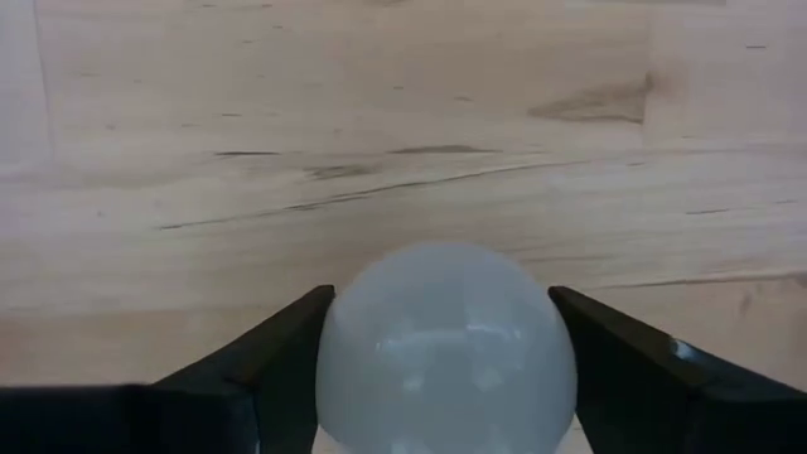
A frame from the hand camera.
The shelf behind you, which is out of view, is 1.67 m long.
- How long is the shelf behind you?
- The shelf behind me is 1.67 m long.
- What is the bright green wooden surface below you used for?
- The wooden surface isn't bright green; it is a pale, natural wood colour, and its use isn't clear from the photo.
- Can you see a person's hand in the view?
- No, there is no person's hand in view.
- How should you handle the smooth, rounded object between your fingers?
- Hold it with gentle, even pressure from both sides, because its smooth, curved surface could slip.
